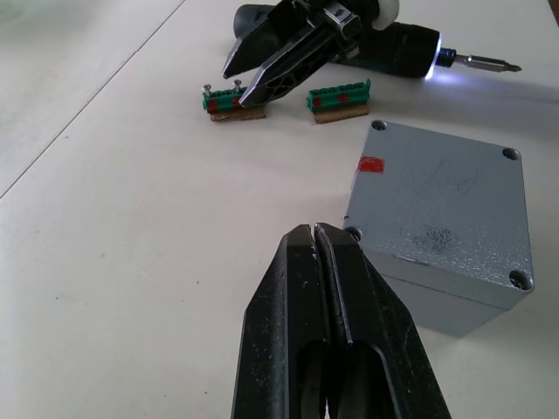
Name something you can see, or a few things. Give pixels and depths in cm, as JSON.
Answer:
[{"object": "box", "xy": [440, 223], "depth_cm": 13.6}]

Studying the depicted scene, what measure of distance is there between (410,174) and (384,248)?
0.138 feet

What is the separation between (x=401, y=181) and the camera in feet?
0.49

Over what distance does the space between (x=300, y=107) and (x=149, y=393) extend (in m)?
0.21

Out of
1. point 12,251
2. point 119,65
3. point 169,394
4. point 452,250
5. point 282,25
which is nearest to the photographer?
point 452,250

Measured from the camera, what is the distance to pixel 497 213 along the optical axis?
5.44 inches

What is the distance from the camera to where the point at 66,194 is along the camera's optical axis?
0.733ft

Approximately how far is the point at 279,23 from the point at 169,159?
4.99 inches

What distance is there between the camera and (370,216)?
13.9 centimetres

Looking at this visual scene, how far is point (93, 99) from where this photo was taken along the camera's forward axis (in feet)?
0.92

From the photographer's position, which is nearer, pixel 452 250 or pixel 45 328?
pixel 452 250

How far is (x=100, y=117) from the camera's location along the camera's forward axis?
0.877 ft

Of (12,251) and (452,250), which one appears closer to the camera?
(452,250)

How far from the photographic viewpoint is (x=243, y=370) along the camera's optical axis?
56 mm

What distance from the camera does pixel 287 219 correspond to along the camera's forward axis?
8.19 inches

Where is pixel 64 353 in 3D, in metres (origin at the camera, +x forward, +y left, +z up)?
(0.164, 0.105, -0.071)

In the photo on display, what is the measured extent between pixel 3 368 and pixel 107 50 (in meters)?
0.28

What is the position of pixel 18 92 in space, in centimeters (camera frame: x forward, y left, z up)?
(28.8, 22.3, 9.8)
